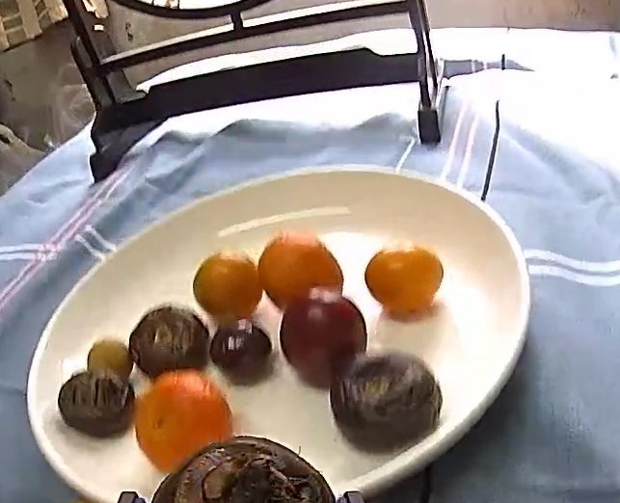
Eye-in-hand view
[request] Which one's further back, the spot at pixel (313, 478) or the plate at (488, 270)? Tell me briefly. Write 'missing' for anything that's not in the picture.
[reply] Looks like the plate at (488, 270).
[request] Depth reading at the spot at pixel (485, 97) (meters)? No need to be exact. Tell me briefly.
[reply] I'd estimate 0.54 metres.
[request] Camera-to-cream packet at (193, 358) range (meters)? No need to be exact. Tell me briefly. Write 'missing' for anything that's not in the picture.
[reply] missing
